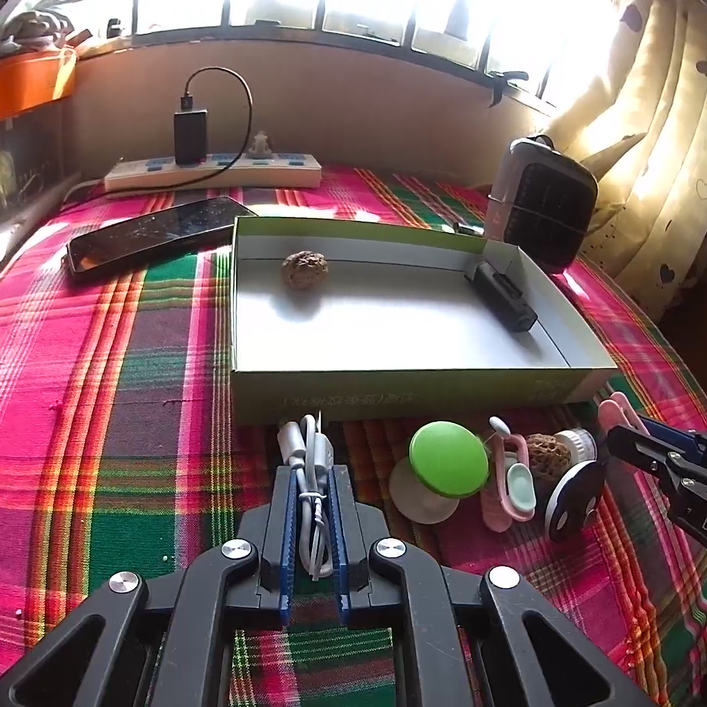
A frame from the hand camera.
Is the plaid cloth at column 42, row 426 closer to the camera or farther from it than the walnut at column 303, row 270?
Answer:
Closer
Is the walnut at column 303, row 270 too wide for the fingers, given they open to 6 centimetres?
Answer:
No
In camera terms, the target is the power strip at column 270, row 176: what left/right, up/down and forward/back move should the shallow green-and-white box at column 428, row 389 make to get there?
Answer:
9.8 centimetres to the left / 23.8 centimetres up / 20.7 centimetres forward
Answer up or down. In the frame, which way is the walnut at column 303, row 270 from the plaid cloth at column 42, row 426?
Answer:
Up
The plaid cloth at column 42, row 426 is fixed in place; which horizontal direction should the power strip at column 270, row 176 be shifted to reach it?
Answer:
Left
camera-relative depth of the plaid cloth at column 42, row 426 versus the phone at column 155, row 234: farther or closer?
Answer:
Closer
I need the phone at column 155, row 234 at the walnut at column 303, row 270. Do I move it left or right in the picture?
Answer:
Right
